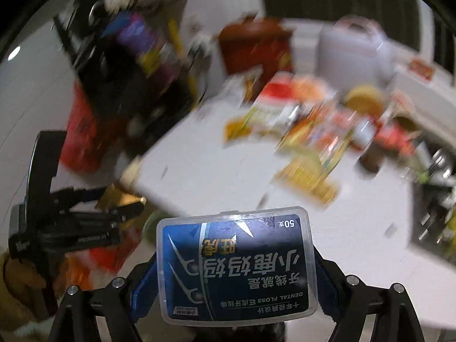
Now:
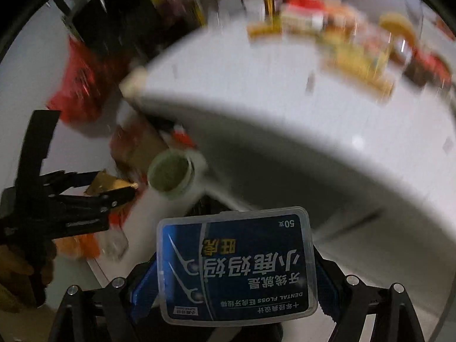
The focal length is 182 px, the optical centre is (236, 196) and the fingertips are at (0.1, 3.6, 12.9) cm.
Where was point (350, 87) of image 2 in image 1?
[297, 197]
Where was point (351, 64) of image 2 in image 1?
[301, 173]
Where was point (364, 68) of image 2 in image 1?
[313, 175]
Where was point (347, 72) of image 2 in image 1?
[295, 184]
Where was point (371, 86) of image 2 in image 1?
[315, 196]
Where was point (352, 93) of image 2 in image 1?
[298, 203]
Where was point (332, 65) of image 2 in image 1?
[284, 178]
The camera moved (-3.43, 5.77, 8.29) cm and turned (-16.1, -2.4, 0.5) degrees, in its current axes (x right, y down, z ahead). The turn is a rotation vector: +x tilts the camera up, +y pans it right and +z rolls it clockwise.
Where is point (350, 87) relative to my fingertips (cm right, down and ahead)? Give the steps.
Match in image 1: (297, 197)
Lens distortion: too large to triangulate
Estimated depth ≈ 14.4 cm
Right of the camera ≈ 12.7 cm
Down from the camera ≈ -12.2 cm
From the fingertips = (right, down, depth) − fingertips = (12.7, -12.2, 14.4) − (0.1, 3.6, 12.9) = (12.6, -15.8, 1.5) cm
Between the fingers? no
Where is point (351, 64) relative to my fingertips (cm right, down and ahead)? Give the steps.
Match in image 1: (301, 173)
Lens distortion: too large to triangulate
Estimated depth ≈ 13.8 cm
Right of the camera ≈ 13.8 cm
Down from the camera ≈ -15.8 cm
From the fingertips = (right, down, depth) − fingertips = (13.8, -15.8, 13.8) − (0.1, 3.6, 12.9) = (13.7, -19.4, 0.9) cm
Between the fingers? no
